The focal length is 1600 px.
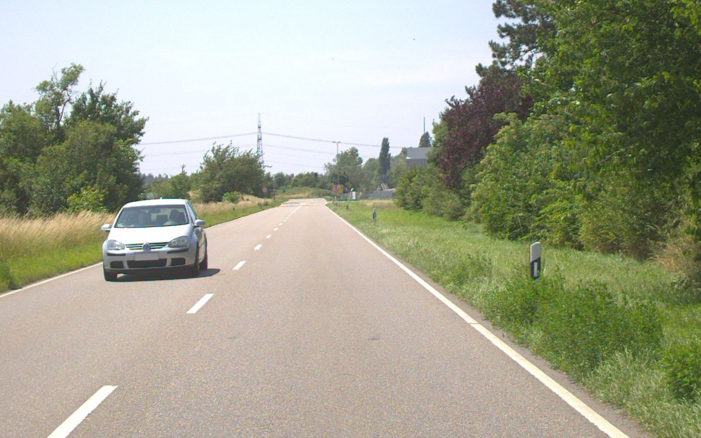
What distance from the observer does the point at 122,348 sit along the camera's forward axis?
15.9 meters

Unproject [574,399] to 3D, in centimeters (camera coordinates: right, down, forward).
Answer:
(168, 135, 1203)

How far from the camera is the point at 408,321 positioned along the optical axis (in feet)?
63.1

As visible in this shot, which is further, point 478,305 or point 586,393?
point 478,305

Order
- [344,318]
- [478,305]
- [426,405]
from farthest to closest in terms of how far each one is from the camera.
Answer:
[478,305] > [344,318] > [426,405]

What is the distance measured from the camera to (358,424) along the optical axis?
35.1 ft

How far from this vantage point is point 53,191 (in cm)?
6465

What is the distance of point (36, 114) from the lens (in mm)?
68421

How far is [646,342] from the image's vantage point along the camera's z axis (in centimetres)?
1266

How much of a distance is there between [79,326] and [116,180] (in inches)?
1775

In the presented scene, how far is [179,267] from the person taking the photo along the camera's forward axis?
29868mm

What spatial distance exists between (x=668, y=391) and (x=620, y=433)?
768 mm

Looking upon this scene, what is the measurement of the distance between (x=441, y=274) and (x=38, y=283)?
292 inches

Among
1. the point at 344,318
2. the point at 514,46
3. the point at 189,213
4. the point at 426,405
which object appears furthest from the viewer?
the point at 514,46

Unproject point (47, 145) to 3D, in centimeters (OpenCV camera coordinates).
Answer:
(-1287, -310, 6795)

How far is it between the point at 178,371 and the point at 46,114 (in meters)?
57.4

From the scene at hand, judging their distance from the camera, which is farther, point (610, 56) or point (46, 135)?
point (46, 135)

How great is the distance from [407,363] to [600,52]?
9.24 m

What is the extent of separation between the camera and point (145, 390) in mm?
12461

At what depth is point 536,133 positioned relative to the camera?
55465mm

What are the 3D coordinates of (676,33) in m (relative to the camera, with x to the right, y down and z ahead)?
(4.34, -2.45, 21.29)

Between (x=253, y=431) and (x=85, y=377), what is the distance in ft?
11.2
